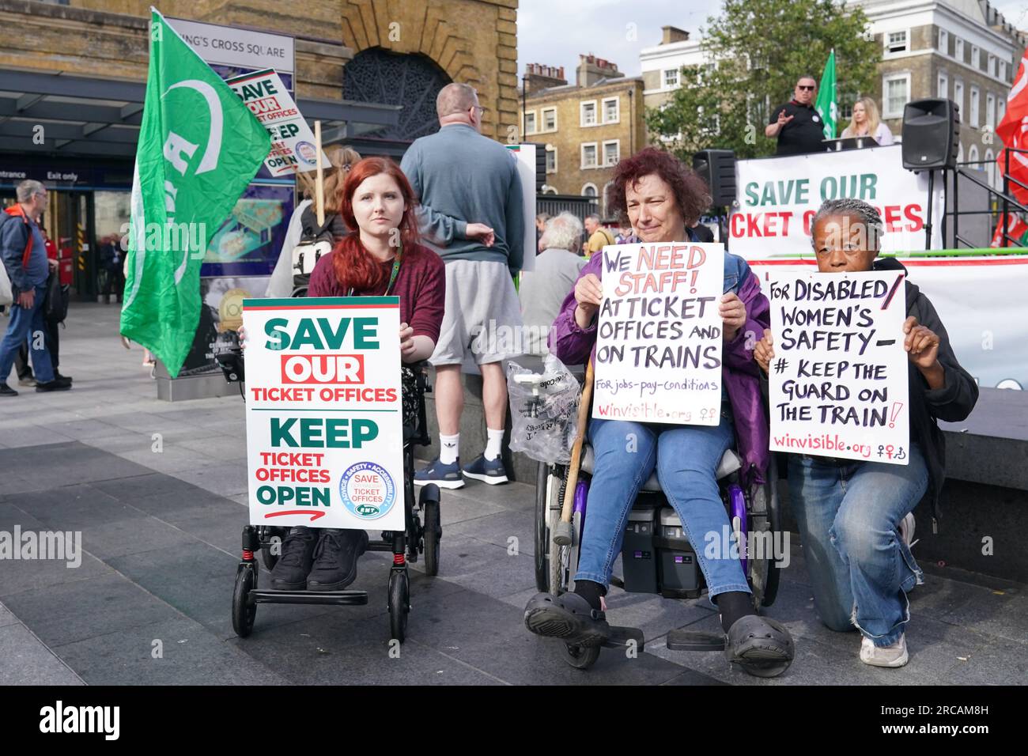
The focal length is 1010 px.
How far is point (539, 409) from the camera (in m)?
3.41
